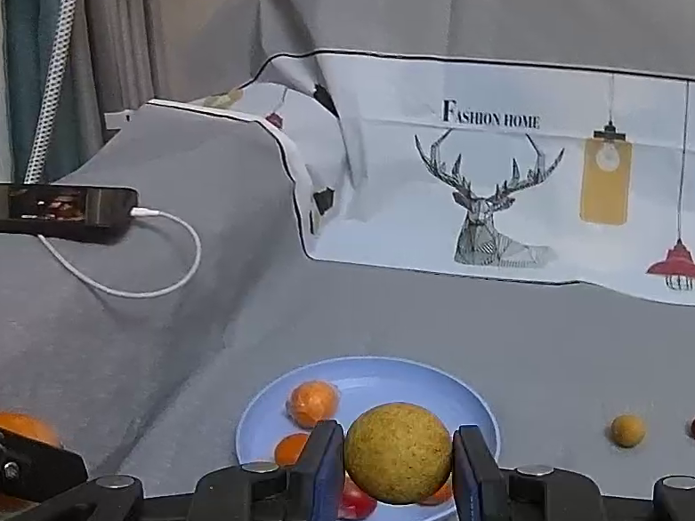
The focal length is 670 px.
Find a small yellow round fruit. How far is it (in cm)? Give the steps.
Pixel: (398, 444)
Edges: (397, 403), (397, 504)
Span in pixels = 504 − 403 = 101 px
Physical span ≈ 2.1 cm
Depth = focal length × physical span ÷ span in pixels = 670 × 2.1 ÷ 101 = 13.9 cm
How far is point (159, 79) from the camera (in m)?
1.213
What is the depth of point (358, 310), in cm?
70.3
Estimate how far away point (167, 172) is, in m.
0.600
